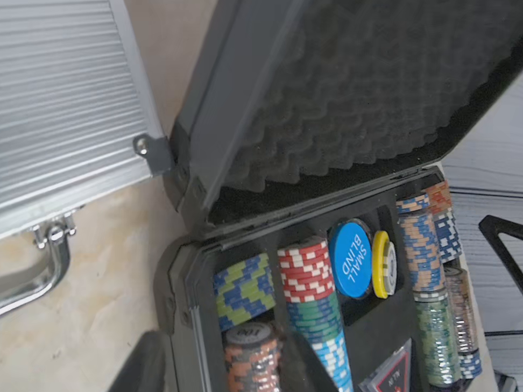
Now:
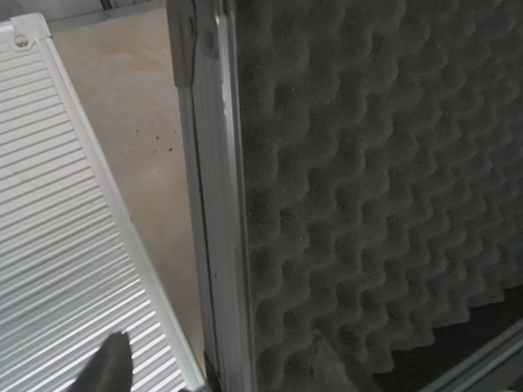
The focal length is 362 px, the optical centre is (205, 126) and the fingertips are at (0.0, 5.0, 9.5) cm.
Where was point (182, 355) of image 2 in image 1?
[149, 111]
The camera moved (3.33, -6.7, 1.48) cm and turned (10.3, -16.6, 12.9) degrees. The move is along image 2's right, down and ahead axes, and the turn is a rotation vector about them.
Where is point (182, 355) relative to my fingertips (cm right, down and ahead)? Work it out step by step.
Same point in image 1: (149, 111)
Lens distortion: small, but non-square pixels can throw off triangulation
Estimated depth ≈ 15.4 cm
Right of the camera ≈ -1.0 cm
Down from the camera ≈ 9.1 cm
Offset = (right, down, depth) - fingertips = (-1.0, 9.1, 15.4) - (0.0, 5.0, 9.5) = (-1.0, 4.1, 5.9) cm
Would the fingertips close on that exact spot? no
